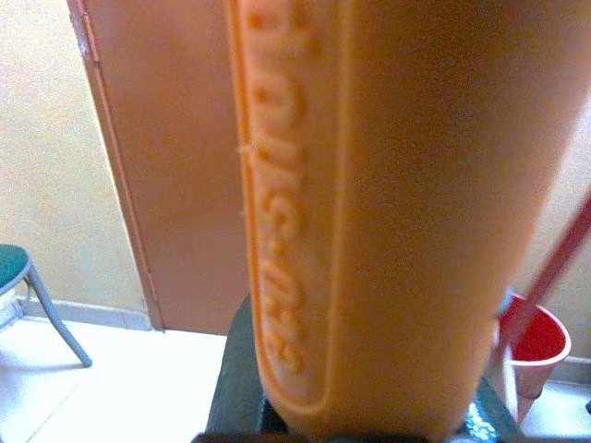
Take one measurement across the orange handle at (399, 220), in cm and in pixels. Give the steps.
True size ≈ 4.6 cm
Endpoints: (246, 220), (536, 220)
Size in the image = 536 - 246 = 290 px
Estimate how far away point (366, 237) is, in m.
0.06
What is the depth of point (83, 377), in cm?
114.5
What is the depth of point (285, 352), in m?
0.07
